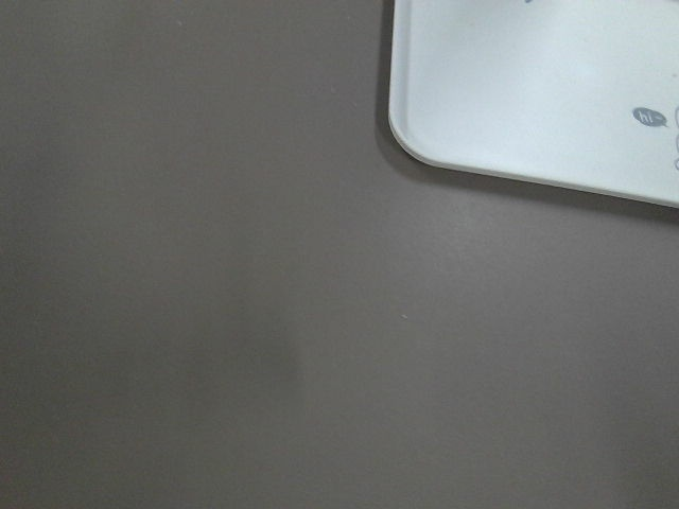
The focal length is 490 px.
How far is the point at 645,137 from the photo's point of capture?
0.364m

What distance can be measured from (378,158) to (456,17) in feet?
0.472

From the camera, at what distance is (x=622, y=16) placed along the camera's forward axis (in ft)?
1.333

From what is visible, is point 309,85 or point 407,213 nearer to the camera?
point 407,213

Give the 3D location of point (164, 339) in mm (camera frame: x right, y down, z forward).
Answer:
(-92, 44, 261)

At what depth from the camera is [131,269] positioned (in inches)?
10.64

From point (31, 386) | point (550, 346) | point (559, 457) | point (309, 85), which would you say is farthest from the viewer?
point (309, 85)

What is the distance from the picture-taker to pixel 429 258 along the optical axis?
0.991 feet

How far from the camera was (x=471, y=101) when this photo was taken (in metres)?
0.348

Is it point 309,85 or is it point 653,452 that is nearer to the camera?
point 653,452

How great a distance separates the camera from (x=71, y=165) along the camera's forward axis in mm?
285

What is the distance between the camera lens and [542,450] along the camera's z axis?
27.2 centimetres

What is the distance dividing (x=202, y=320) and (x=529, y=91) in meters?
0.280

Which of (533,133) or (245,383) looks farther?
(533,133)

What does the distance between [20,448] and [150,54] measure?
24.0cm

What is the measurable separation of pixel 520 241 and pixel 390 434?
0.484 feet

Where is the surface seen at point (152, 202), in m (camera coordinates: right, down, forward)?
(-0.109, -0.032, 0.285)

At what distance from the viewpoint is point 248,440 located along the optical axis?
0.250m

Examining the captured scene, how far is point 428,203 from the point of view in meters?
0.315

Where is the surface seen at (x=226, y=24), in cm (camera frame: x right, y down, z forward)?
(-7.8, -15.9, 33.7)

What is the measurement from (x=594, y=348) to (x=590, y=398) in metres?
0.031

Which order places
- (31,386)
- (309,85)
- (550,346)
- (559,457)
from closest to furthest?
1. (31,386)
2. (559,457)
3. (550,346)
4. (309,85)

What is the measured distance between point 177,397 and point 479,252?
0.636 ft
